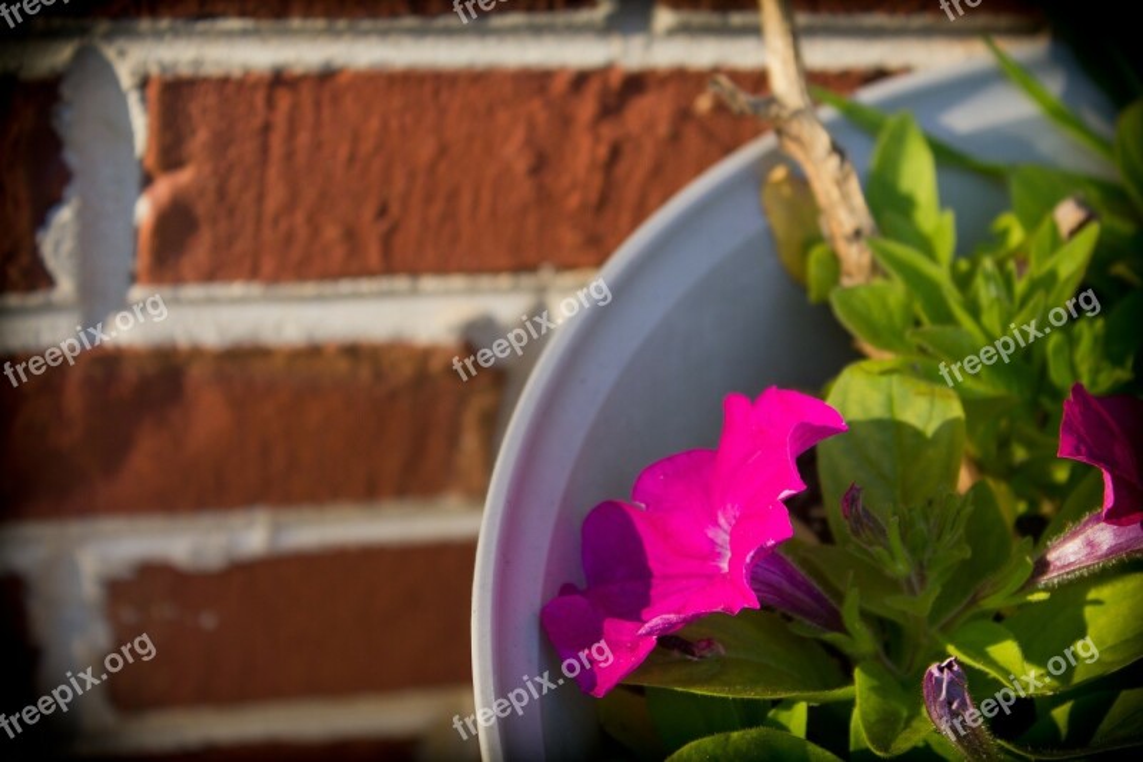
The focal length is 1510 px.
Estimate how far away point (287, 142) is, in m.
0.388
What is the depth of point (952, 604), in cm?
29.7
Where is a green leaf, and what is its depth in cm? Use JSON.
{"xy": [746, 662], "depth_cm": 29.0}
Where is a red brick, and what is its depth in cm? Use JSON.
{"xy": [419, 167], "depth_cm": 39.4}
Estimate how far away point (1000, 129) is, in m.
0.350
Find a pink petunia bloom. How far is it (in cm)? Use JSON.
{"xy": [687, 536], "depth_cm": 28.5}
